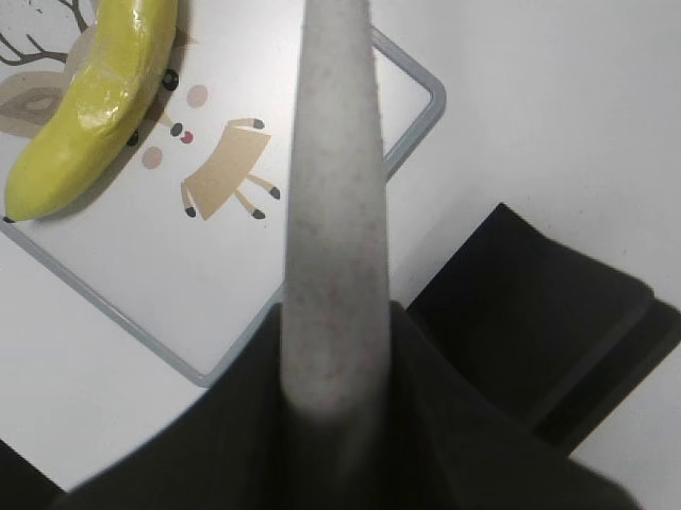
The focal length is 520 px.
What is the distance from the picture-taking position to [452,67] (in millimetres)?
272

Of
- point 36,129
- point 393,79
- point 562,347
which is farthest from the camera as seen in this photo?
point 36,129

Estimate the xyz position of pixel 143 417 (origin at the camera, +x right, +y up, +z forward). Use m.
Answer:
(-0.123, -0.112, 0.323)

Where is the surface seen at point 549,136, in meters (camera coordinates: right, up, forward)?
(0.107, 0.052, 0.272)

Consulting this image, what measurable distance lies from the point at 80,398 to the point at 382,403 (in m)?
0.296

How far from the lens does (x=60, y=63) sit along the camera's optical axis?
28.8 centimetres

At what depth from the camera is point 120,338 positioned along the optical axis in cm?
31.6

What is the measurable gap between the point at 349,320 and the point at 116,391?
0.929ft

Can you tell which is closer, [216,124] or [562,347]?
[562,347]

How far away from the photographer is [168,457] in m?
0.065

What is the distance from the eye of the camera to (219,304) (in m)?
0.301

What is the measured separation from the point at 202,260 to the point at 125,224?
0.049 metres

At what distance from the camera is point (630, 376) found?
0.542 ft

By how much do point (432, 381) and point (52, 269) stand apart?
29.3 centimetres

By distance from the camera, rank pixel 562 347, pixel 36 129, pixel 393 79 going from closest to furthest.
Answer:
pixel 562 347 < pixel 393 79 < pixel 36 129

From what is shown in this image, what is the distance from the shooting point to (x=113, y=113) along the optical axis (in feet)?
0.858

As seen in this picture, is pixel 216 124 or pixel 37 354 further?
pixel 37 354

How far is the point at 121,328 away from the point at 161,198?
0.086 meters

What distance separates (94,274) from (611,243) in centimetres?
28.9

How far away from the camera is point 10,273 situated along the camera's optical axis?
317mm

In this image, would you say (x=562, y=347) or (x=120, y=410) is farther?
(x=120, y=410)

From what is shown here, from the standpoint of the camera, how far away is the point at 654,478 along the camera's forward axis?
0.966 ft

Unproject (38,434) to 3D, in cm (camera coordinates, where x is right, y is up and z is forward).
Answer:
(-19.3, -12.6, 33.4)
